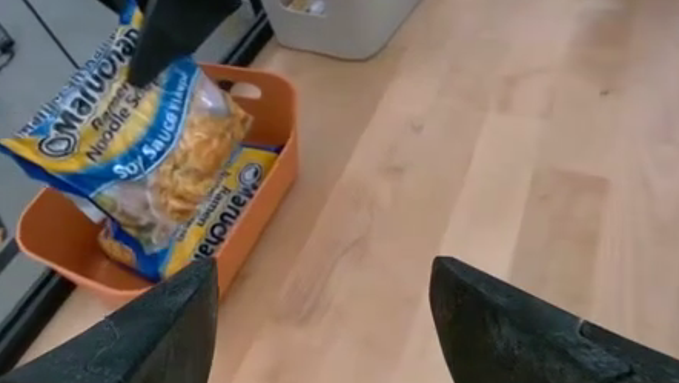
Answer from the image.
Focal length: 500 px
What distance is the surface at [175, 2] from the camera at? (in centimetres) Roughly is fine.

Around 28 centimetres.

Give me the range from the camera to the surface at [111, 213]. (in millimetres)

Roughly 296 millimetres.

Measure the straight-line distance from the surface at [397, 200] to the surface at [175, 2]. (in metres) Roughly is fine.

My estimate is 0.21 metres.

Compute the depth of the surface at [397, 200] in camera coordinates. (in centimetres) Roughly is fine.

Roughly 39 centimetres.

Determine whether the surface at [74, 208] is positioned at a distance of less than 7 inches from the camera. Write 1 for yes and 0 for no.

0

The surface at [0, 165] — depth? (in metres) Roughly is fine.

Approximately 1.80 metres.

